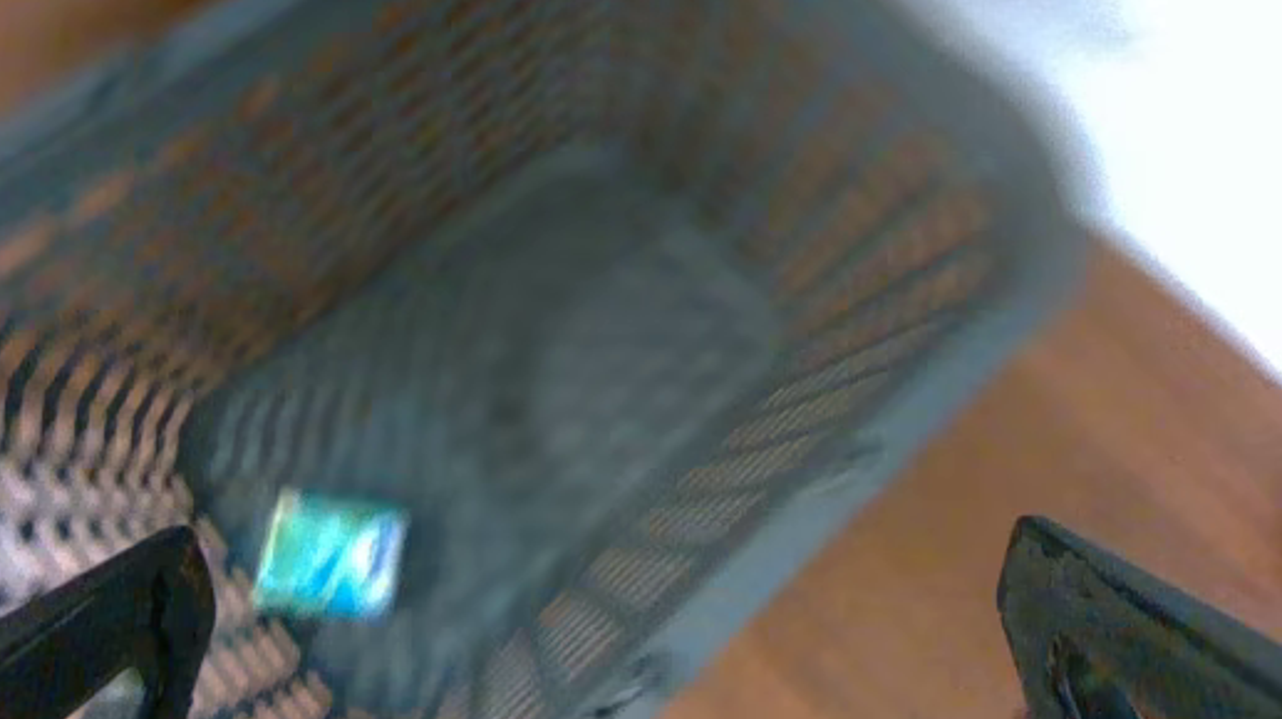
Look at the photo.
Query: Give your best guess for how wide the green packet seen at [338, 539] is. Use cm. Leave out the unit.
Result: 7.6
